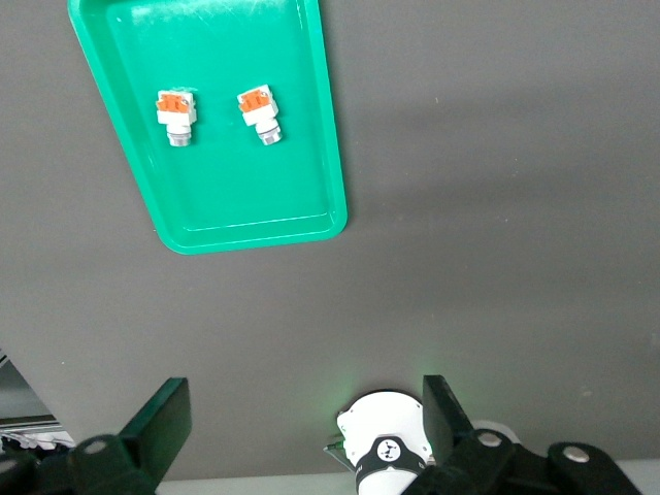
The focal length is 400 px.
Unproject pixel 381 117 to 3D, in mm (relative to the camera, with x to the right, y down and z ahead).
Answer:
(59, -166, 492)

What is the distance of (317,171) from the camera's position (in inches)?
20.81

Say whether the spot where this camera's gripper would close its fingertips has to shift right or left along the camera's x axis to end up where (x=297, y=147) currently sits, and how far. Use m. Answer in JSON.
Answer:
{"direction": "left", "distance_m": 0.035}

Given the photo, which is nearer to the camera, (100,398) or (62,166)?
(62,166)

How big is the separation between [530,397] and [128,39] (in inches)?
33.07

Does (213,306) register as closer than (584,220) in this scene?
No

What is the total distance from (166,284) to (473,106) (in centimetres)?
51.2

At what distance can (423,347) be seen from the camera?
681mm

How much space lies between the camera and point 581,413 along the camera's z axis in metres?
0.753

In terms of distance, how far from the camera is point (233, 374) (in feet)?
2.391

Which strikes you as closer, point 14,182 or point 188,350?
point 14,182

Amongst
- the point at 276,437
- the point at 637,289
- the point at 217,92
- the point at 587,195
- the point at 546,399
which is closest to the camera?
the point at 217,92

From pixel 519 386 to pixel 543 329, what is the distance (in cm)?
13.5

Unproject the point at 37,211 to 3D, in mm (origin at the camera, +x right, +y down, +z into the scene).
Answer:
(-428, -58, 573)

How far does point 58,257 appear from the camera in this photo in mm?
612

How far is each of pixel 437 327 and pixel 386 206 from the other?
23.7 centimetres

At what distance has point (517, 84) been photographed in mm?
467

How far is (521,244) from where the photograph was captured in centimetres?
57.6

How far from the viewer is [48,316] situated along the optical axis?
673 mm

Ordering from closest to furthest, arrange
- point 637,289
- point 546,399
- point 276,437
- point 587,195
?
1. point 587,195
2. point 637,289
3. point 546,399
4. point 276,437

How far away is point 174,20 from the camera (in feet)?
1.459

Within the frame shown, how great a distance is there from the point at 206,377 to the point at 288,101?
517 millimetres

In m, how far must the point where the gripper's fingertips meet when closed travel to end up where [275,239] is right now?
0.403

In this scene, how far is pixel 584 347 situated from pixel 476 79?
1.604 ft

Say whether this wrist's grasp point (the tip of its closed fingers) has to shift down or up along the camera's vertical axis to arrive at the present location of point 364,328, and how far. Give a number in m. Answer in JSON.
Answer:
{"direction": "down", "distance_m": 0.065}

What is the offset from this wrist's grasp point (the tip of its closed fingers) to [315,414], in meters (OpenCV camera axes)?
(-0.025, 0.254, 0.613)

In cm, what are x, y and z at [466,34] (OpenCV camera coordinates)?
(14.9, -24.3, 44.3)
